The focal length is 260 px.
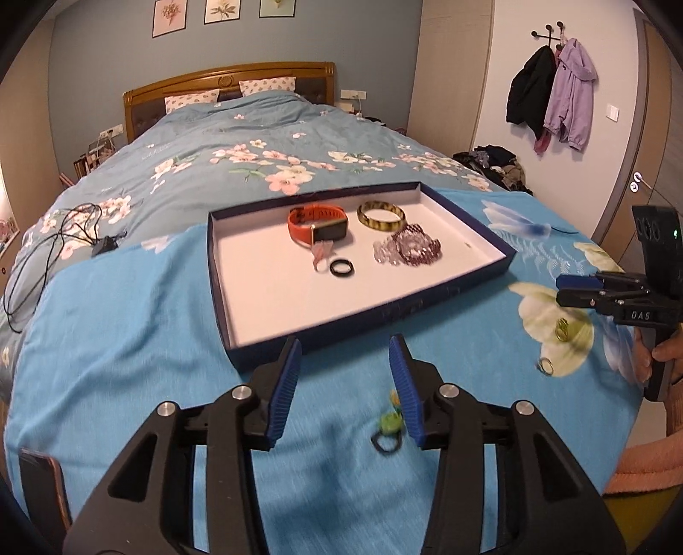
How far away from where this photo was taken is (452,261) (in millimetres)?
274

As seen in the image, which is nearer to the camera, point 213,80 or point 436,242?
point 436,242

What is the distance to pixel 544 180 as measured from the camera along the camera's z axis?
1251mm

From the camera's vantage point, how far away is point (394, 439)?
0.136m

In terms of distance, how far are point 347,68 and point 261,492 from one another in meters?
2.601

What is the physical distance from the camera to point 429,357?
7.24 inches

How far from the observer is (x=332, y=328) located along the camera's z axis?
0.564ft

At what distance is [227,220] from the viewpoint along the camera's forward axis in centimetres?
27.3

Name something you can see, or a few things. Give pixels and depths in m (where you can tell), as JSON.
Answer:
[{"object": "green-topped ring", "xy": [387, 433]}, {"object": "small plain ring", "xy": [546, 366]}, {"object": "orange smartwatch", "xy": [316, 226], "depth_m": 0.255}, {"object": "black ring", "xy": [342, 267]}, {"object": "floral duvet", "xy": [256, 150]}, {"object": "phone", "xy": [43, 491]}]

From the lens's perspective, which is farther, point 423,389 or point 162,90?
point 162,90

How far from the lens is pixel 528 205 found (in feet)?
1.479

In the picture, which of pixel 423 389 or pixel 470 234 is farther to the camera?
pixel 470 234

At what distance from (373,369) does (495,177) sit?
1.664 meters

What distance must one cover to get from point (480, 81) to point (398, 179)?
5.583 ft

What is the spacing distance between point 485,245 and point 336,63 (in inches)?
91.96

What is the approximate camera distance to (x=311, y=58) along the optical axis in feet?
5.403

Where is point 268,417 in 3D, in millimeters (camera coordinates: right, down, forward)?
(-23, 42, 68)

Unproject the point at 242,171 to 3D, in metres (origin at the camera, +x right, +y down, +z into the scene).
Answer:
(-0.225, -0.228, 0.519)
